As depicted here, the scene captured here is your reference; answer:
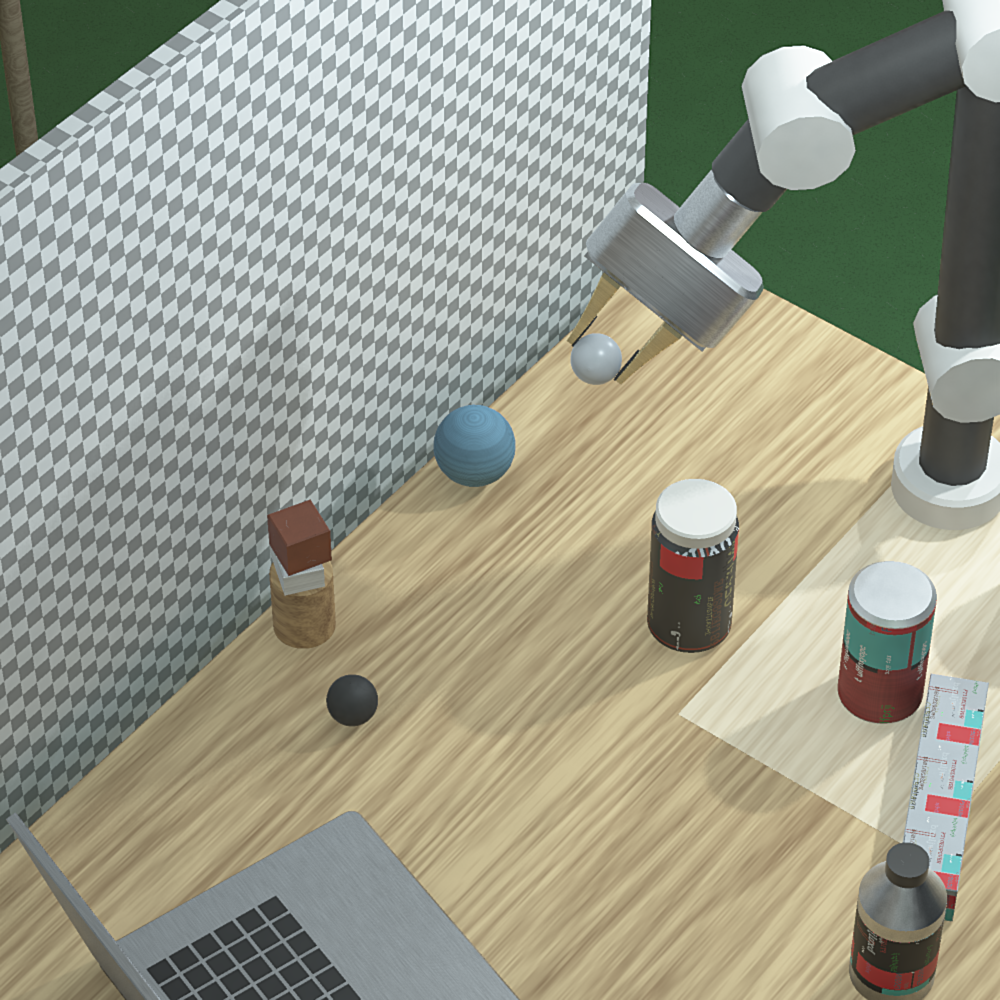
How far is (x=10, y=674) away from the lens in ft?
8.348

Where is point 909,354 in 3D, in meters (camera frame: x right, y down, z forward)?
(0.482, -0.171, 4.081)

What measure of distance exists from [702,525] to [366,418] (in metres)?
0.338

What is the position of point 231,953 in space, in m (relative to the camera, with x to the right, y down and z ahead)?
(-0.193, 0.327, 2.499)

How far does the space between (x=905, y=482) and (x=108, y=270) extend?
723 mm

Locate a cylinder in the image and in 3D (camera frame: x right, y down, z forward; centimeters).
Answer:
[303,612], at (-15.2, 8.7, 267.4)

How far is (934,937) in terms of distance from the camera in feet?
7.987

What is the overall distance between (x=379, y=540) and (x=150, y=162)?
50.6 cm

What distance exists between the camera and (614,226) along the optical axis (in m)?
2.592

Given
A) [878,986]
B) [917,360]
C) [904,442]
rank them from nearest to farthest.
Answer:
[878,986] < [904,442] < [917,360]

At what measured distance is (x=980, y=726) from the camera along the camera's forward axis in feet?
8.549

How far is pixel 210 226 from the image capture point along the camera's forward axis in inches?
97.53

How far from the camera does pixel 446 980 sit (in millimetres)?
2484

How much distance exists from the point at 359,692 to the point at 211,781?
130 millimetres

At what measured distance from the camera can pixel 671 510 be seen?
2.619 m

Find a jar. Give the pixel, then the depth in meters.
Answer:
[692,566], 2.622 meters

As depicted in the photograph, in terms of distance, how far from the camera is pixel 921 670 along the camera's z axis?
2.623 metres

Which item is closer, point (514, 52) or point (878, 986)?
point (878, 986)

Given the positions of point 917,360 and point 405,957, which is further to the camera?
point 917,360
